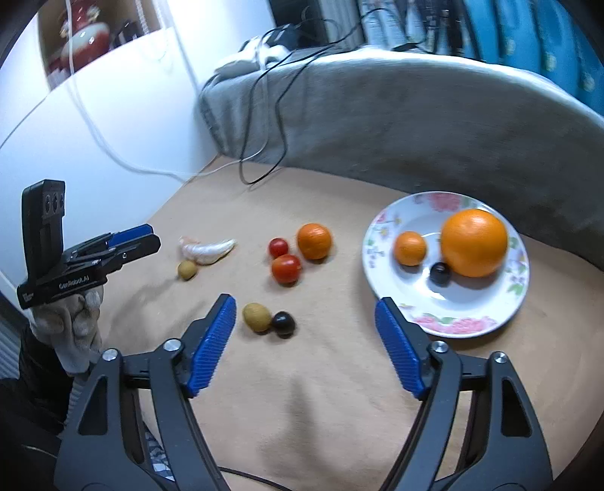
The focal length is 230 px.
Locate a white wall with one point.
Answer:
[113,132]

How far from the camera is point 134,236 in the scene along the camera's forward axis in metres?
0.22

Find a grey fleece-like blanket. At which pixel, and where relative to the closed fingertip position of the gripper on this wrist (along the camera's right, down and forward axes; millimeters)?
(415,125), offset (131, -170, 99)

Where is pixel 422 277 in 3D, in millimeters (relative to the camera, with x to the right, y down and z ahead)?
(121, 40, 212)

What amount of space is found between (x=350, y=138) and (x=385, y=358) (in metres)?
0.28

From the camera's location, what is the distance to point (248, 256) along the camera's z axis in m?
0.29

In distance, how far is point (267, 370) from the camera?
0.614ft

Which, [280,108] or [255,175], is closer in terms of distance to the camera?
[280,108]

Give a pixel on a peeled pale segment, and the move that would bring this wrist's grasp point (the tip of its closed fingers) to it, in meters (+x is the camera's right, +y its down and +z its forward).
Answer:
(210, 250), offset (-0.127, -0.020, 0.167)

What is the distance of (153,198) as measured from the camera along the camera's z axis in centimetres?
44.3

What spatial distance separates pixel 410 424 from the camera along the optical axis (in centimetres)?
12.3

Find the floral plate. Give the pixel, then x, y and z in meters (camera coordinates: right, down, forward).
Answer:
(381, 241), at (0.082, 0.004, 0.236)

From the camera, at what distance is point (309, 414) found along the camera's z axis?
0.494 feet

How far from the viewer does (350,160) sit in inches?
13.19

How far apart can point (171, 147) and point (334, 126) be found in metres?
0.37

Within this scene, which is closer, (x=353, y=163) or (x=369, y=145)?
(x=369, y=145)

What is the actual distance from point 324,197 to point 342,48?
0.25m

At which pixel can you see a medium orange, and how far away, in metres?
[314,240], 0.247 metres

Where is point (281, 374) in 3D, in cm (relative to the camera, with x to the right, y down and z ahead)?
(-1.9, 12.2, 18.2)

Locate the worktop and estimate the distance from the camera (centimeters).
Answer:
(339, 377), 17.0 centimeters

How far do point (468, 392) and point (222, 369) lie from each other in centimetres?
22.7

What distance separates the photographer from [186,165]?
1.587ft

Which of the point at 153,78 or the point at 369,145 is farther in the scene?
the point at 153,78
